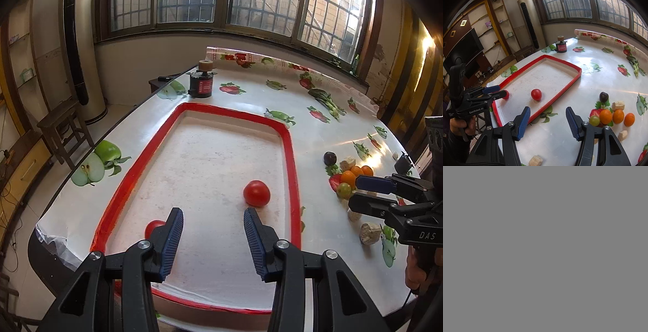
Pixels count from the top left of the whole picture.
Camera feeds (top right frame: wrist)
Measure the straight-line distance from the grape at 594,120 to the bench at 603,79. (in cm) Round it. Roughly 16 centimeters.
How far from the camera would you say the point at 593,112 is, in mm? Roughly 171 millimeters.
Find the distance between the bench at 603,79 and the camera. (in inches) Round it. Roughly 9 inches.
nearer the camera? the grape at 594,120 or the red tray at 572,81 The grape.
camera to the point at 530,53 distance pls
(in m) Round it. Roughly 1.71 meters.
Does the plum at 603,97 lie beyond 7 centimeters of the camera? Yes.
